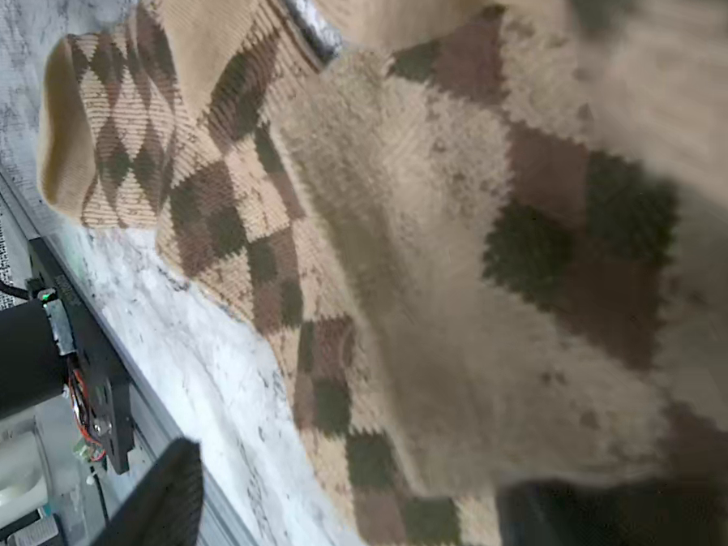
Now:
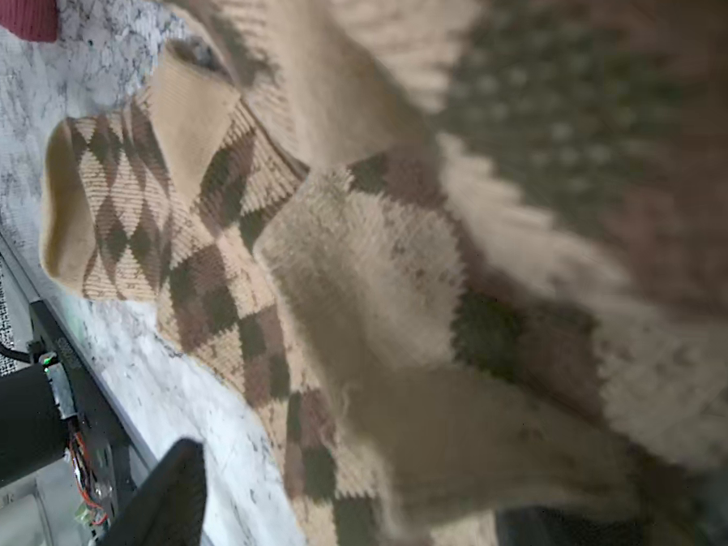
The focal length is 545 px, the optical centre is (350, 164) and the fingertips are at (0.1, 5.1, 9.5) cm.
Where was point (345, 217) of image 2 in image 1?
[380, 103]
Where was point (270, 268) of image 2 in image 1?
[289, 155]
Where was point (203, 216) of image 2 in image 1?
[211, 128]
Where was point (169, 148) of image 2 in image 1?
[179, 49]
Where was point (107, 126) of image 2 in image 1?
[110, 41]
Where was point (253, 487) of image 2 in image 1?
[261, 425]
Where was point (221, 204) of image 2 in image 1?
[234, 115]
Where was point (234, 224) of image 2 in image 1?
[249, 136]
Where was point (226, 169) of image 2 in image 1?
[242, 76]
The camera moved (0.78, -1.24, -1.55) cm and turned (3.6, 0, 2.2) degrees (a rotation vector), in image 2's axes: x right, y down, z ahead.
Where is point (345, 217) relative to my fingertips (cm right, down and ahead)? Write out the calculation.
Match in image 1: (380, 103)
Lens distortion: small, but non-square pixels can throw off triangulation
Depth by eye ≈ 11.1 cm
Right of the camera = (x - centre x) · depth / focal length = (345 - 350) · 11.1 / 545 = -0.1 cm
Down from the camera = (y - centre y) · depth / focal length = (217 - 164) · 11.1 / 545 = 1.1 cm
Offset = (right, down, depth) - fingertips = (-0.1, 1.1, 11.1) - (0.1, 5.1, 9.5) = (-0.2, -4.0, 1.6) cm
Is that point where the fingertips would close? no
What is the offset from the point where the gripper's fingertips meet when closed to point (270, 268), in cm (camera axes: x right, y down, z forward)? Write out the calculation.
Match in image 1: (289, 155)
Lens distortion: small, but non-square pixels can throw off triangulation
Depth by eye ≈ 12.8 cm
Right of the camera = (x - centre x) · depth / focal length = (270 - 350) · 12.8 / 545 = -1.9 cm
Down from the camera = (y - centre y) · depth / focal length = (268 - 164) · 12.8 / 545 = 2.4 cm
Offset = (right, down, depth) - fingertips = (-1.9, 2.4, 12.8) - (0.1, 5.1, 9.5) = (-2.0, -2.7, 3.3) cm
Is that point where the fingertips would close? no
